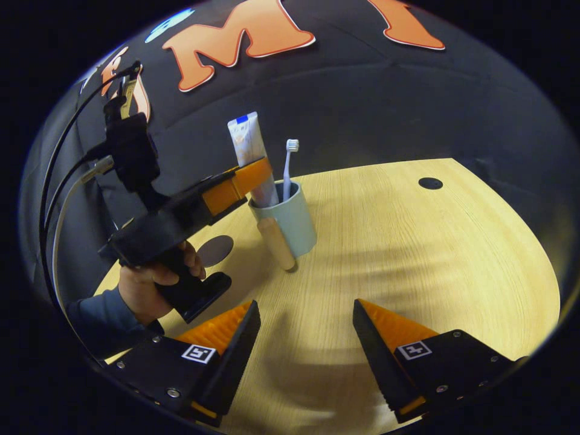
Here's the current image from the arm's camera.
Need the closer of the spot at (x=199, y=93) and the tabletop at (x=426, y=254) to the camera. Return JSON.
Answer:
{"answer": "tabletop at (x=426, y=254)"}
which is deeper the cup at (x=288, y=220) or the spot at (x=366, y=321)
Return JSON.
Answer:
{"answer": "cup at (x=288, y=220)"}
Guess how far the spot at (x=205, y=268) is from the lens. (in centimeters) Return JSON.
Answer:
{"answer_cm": 31.8}
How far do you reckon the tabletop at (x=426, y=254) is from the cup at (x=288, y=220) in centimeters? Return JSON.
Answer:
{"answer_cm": 18.5}
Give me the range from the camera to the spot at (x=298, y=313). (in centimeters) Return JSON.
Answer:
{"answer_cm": 19.6}
